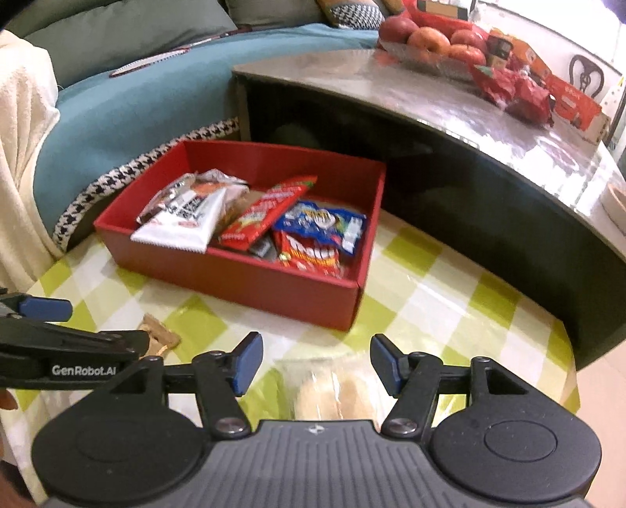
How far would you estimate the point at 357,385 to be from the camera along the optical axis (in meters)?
0.188

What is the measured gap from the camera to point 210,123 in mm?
389

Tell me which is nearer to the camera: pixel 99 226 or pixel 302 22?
pixel 99 226

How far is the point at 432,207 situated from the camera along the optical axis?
1.016 ft

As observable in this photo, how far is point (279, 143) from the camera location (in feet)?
1.399

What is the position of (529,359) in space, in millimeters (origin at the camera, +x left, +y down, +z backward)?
(-221, 92, -230)

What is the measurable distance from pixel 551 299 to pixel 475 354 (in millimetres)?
127

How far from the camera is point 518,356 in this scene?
0.233 m

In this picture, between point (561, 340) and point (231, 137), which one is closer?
point (561, 340)

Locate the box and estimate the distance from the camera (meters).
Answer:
(250, 279), 0.234 meters

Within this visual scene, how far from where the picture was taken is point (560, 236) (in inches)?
8.07

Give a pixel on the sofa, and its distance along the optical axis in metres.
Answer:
[129, 106], 0.285 metres

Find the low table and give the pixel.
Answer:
(411,90)

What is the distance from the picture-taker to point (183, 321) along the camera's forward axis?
0.262 meters

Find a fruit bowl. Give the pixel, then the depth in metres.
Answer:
[430, 55], 0.379 metres

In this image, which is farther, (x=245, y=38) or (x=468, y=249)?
(x=245, y=38)

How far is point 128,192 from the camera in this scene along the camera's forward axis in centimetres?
28.8

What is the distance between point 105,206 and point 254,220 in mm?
222

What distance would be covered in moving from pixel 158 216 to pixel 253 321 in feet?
0.443

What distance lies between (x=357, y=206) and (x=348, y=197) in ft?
0.054

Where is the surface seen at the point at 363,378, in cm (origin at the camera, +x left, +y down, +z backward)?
(-3.3, 7.6, -19.3)
